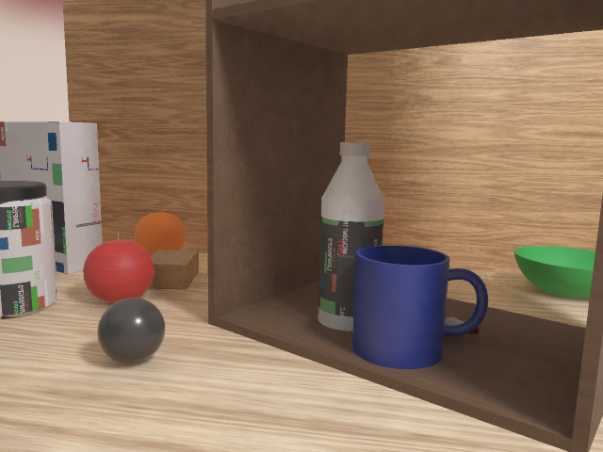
the bowl at (558, 275) camera distance	63.4 cm
the mug at (407, 305) / the bowl at (558, 275) distance	32.1 cm
straight-line distance the box at (174, 268) to pixel (66, 213)	18.7 cm
depth of pixel (561, 36)	92.3 cm
pixel (66, 213) depth value	70.8 cm
the box at (174, 268) camera distance	65.7 cm
